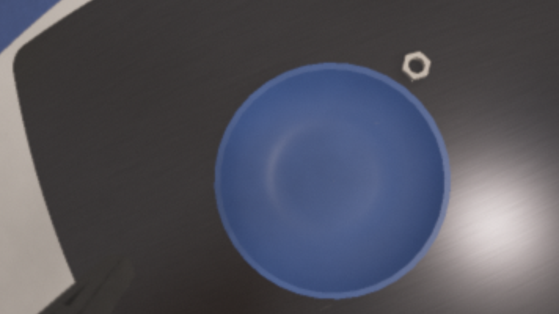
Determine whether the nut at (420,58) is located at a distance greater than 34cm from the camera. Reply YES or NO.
NO
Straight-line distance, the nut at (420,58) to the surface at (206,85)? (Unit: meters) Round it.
roughly 0.12m
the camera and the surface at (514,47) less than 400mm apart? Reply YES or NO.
YES
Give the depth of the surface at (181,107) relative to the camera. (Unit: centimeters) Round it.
23cm, roughly.
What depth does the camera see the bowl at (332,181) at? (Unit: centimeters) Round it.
21cm, roughly.
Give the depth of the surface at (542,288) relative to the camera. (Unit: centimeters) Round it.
I'd say 20cm.
